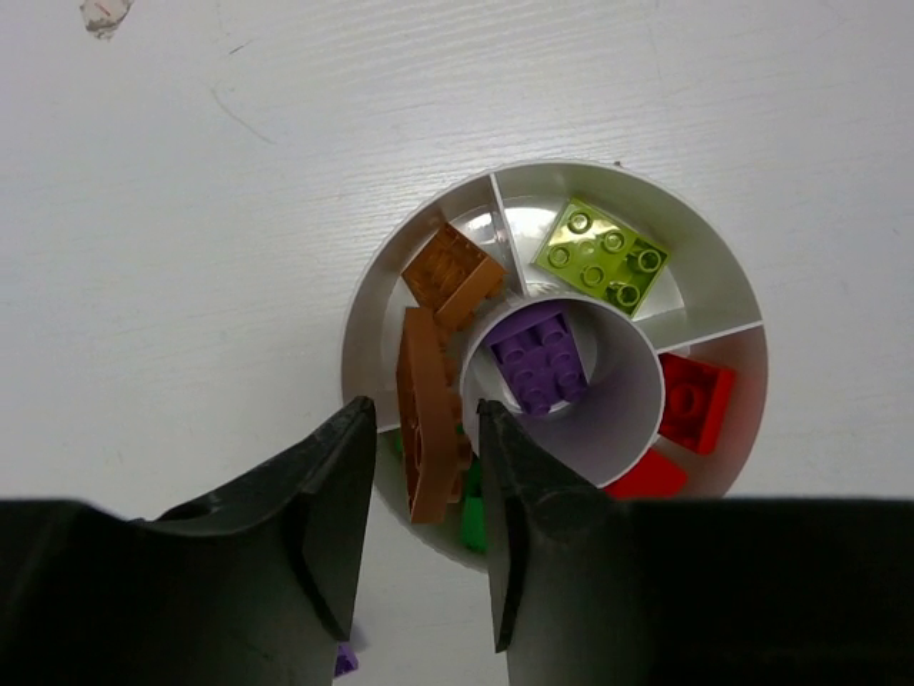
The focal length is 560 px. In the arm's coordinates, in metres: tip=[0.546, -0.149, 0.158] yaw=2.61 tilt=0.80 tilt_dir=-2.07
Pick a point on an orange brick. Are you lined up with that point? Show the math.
Orange brick: at (429, 430)
Spot straight below the gripper: (426, 410)
Error right in the picture ≈ 0.001 m
Error up in the picture ≈ -0.004 m
Picture right, in the arm's axes = (cos(yaw), sin(yaw)) = (cos(2.61), sin(2.61)) = (-0.862, 0.507)
Picture up, in the arm's axes = (-sin(yaw), cos(yaw)) = (-0.507, -0.862)
Move = error right × picture right + error up × picture up = 0.001 × (-0.862, 0.507) + (-0.004) × (-0.507, -0.862) = (0.001, 0.004) m
New position = tip + move = (0.546, -0.149) + (0.001, 0.004) = (0.547, -0.145) m
Distance to move = √(0.001² + 0.004²) = 0.004 m
Lined up (within 0.02 m)? 0.004 < 0.02, so yes
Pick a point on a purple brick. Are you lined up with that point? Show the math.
Purple brick: at (540, 353)
Spot straight below the gripper: (426, 410)
Error right in the picture ≈ 0.039 m
Error up in the picture ≈ 0.009 m
Picture right, in the arm's axes = (cos(yaw), sin(yaw)) = (cos(2.61), sin(2.61)) = (-0.862, 0.507)
Picture up, in the arm's axes = (-sin(yaw), cos(yaw)) = (-0.507, -0.862)
Move = error right × picture right + error up × picture up = 0.039 × (-0.862, 0.507) + 0.009 × (-0.507, -0.862) = (-0.038, 0.012) m
New position = tip + move = (0.546, -0.149) + (-0.038, 0.012) = (0.508, -0.137) m
Distance to move = √((-0.038)² + 0.012²) = 0.040 m
Lined up (within 0.02 m)? 0.040 ≥ 0.02, so no
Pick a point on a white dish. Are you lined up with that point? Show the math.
White dish: at (360, 322)
Spot straight below the gripper: (426, 410)
Error right in the picture ≈ -0.029 m
Error up in the picture ≈ 0.021 m
Picture right, in the arm's axes = (cos(yaw), sin(yaw)) = (cos(2.61), sin(2.61)) = (-0.862, 0.507)
Picture up, in the arm's axes = (-sin(yaw), cos(yaw)) = (-0.507, -0.862)
Move = error right × picture right + error up × picture up = -0.029 × (-0.862, 0.507) + 0.021 × (-0.507, -0.862) = (0.014, -0.033) m
New position = tip + move = (0.546, -0.149) + (0.014, -0.033) = (0.560, -0.182) m
Distance to move = √(0.014² + (-0.033)²) = 0.036 m
Lined up (within 0.02 m)? 0.036 ≥ 0.02, so no
